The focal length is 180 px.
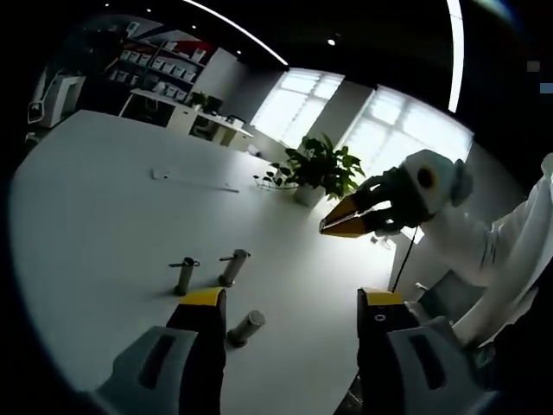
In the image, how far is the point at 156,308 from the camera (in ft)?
0.498

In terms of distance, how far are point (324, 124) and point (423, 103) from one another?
1.719 m

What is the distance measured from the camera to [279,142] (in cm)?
342.8

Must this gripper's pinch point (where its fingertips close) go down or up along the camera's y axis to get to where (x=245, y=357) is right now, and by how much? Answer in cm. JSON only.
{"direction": "down", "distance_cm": 11.9}

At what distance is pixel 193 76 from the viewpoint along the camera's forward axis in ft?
11.655

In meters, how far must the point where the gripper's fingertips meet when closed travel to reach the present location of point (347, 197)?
0.135

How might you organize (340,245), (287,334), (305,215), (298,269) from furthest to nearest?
1. (305,215)
2. (340,245)
3. (298,269)
4. (287,334)

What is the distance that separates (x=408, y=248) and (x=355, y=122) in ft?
6.569

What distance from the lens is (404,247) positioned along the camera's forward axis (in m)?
1.959

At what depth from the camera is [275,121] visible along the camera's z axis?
11.975 feet

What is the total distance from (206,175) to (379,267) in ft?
2.660

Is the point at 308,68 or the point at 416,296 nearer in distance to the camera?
the point at 416,296

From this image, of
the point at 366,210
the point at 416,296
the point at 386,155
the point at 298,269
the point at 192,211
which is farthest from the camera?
the point at 386,155

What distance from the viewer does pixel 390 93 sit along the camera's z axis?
84.36 inches

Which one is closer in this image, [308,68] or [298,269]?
[298,269]

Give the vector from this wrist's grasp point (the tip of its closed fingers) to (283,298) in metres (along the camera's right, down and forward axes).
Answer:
(-0.011, 0.096, 0.181)

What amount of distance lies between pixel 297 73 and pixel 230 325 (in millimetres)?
4740

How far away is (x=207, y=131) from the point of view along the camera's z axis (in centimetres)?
381.7

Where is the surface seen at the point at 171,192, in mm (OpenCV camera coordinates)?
(-270, -43, 363)

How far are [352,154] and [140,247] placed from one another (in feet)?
9.075

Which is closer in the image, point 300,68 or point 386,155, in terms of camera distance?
point 386,155

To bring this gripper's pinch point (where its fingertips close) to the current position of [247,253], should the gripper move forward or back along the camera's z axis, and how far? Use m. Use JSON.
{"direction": "forward", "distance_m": 0.133}

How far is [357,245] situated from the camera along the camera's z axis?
832mm

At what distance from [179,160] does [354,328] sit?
69.3 centimetres

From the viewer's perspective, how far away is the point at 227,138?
3.148 metres

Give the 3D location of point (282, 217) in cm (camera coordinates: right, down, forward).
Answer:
(-1.9, 2.2, 61.3)

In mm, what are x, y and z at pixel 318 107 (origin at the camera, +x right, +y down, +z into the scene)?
(572, -1935, 3024)
